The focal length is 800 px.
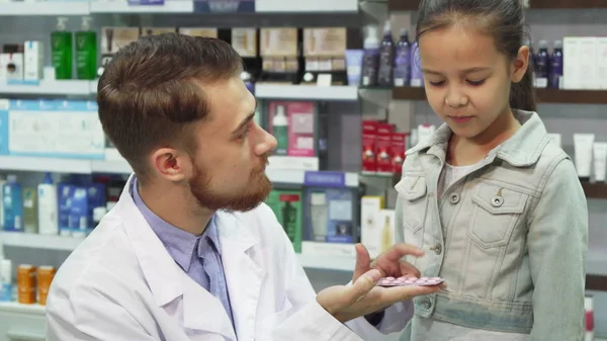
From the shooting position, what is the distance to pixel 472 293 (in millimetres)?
1660

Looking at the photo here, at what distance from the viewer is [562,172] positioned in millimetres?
1596

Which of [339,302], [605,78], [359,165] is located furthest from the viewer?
[359,165]

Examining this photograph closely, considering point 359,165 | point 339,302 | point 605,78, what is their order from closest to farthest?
point 339,302 < point 605,78 < point 359,165

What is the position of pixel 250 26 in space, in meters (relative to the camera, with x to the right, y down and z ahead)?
(-0.25, -0.69, 3.85)

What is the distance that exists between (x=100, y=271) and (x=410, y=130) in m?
2.21

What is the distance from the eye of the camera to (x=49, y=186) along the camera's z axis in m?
3.95

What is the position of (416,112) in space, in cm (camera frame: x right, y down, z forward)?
(50, -26, 359)

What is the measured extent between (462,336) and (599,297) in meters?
2.07

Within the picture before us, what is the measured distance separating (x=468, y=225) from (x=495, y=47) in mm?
368

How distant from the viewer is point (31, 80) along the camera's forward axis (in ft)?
12.8

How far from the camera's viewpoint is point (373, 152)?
3389 mm

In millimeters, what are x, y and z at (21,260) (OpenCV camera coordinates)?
(-1561, 499, 4457)

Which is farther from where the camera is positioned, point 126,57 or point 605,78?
point 605,78

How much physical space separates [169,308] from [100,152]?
2.28 metres

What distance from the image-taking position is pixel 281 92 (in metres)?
3.40

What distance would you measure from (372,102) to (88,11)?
4.55 ft

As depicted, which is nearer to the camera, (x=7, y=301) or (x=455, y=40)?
(x=455, y=40)

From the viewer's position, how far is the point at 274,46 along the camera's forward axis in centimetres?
342

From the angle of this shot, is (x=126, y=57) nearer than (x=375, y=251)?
Yes

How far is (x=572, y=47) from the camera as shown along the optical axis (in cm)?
306

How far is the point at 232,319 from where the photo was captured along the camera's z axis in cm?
175

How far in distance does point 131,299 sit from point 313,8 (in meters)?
2.07
